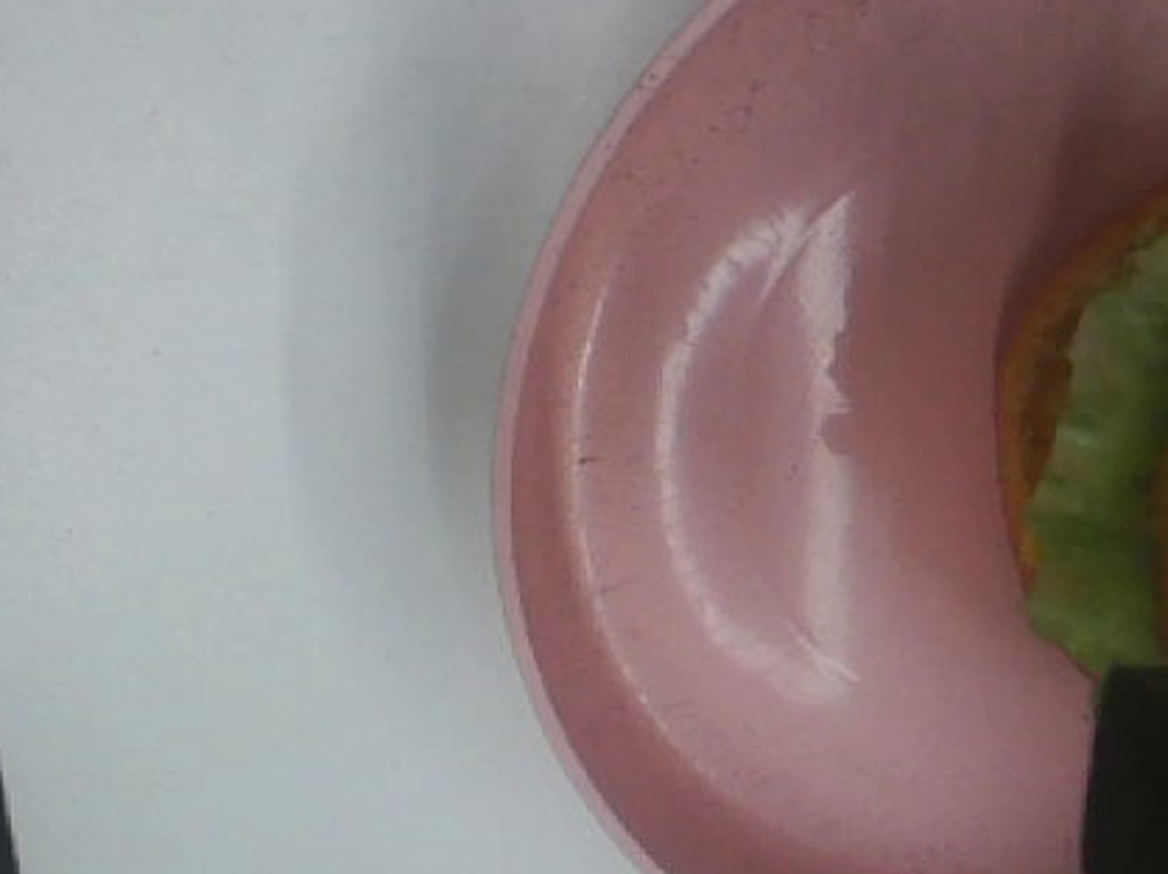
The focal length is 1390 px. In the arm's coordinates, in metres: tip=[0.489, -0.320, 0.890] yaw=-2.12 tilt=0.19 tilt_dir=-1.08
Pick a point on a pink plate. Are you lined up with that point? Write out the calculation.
Pink plate: pixel (744, 512)
Spot straight below the gripper: (436, 473)
Error right in the image: about 0.054 m
Error up in the image: about -0.008 m
Image right, in the arm's axes = (cos(yaw), sin(yaw)) = (cos(-2.12), sin(-2.12)) = (-0.522, -0.853)
Image up, in the arm's axes = (-sin(yaw), cos(yaw)) = (0.853, -0.522)
Move = error right * image right + error up * image up = 0.054 * (-0.522, -0.853) + (-0.008) * (0.853, -0.522) = (-0.035, -0.042) m
Target = tip + move = (0.489, -0.320) + (-0.035, -0.042) = (0.454, -0.362) m
Length of the move = sqrt((-0.035)^2 + (-0.042)^2) = 0.055 m
Lined up (within 0.02 m)? 0.055 >= 0.02, so no
